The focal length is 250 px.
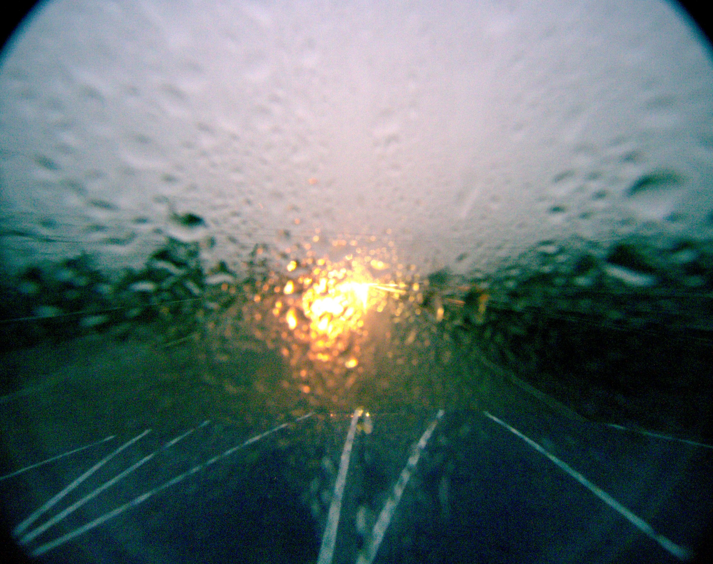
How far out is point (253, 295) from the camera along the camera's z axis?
22.4 metres

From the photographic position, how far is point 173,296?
17.3 meters

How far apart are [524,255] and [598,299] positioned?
14.1 meters

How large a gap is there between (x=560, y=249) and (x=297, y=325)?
30.1m

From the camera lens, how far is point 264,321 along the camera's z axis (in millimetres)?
11099

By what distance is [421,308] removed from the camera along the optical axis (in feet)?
44.7

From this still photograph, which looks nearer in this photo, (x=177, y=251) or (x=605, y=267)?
(x=177, y=251)

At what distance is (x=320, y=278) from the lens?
229 ft

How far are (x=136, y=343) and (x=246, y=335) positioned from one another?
3028mm

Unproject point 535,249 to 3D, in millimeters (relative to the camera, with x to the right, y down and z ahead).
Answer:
(21553, -4326, 30384)

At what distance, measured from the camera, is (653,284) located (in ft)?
57.3

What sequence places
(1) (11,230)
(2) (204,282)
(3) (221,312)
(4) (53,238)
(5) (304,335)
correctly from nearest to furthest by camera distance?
(5) (304,335)
(3) (221,312)
(2) (204,282)
(1) (11,230)
(4) (53,238)

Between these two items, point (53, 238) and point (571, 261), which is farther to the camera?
point (53, 238)

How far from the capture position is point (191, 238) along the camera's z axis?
61.8 ft

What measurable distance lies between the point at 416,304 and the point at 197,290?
1650 centimetres

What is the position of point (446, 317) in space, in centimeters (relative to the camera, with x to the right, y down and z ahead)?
(351, 130, 990)

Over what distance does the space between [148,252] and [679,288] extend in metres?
35.2

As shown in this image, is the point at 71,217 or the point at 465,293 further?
the point at 71,217

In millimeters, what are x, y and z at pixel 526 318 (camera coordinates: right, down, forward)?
(4178, 824, 6197)

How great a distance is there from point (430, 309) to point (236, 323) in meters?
9.02

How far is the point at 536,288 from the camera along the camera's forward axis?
25.2m

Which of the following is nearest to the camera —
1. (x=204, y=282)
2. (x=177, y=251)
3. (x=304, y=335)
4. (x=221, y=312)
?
(x=304, y=335)

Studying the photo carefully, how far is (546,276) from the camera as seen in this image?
2950cm
